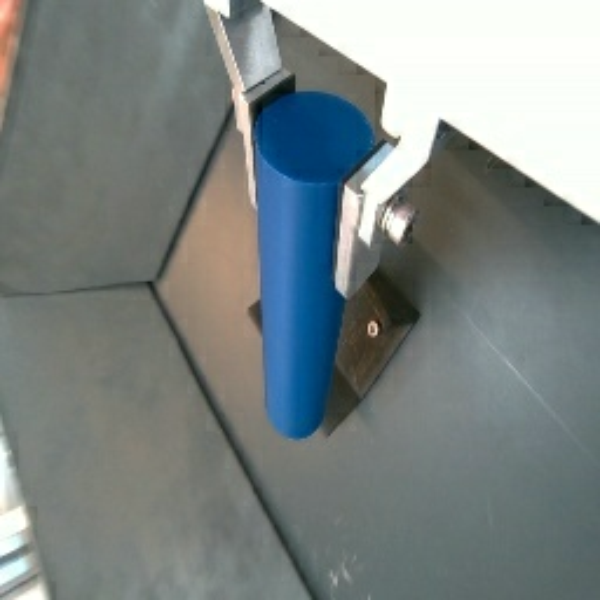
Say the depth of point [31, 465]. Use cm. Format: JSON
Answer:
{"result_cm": 40.5}
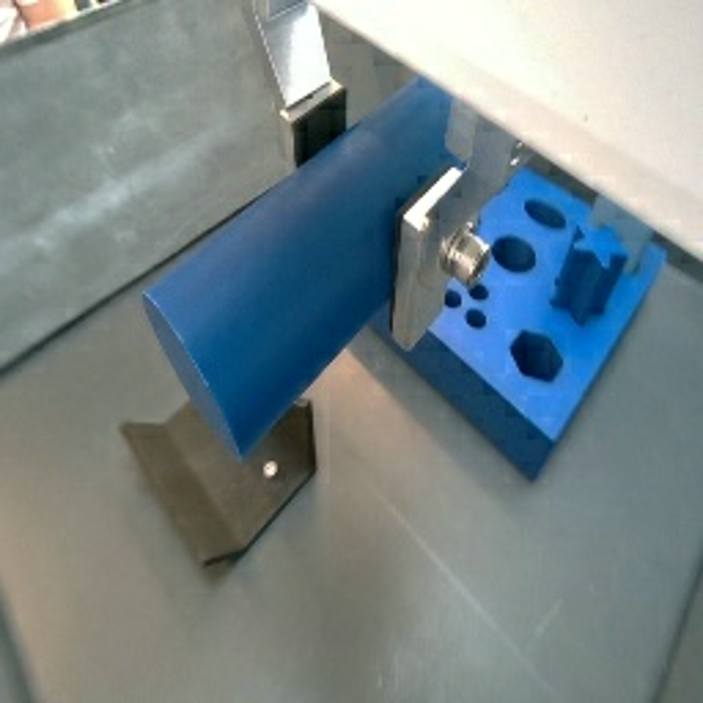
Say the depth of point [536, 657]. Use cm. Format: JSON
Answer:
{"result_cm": 29.0}
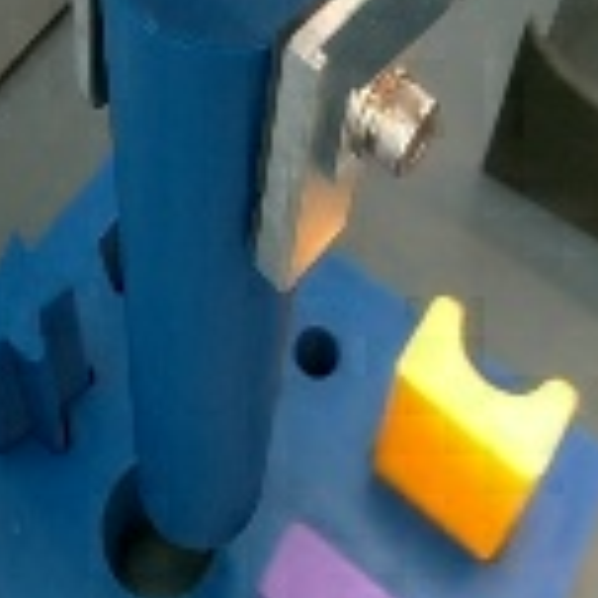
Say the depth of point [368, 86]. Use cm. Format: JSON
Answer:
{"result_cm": 12.4}
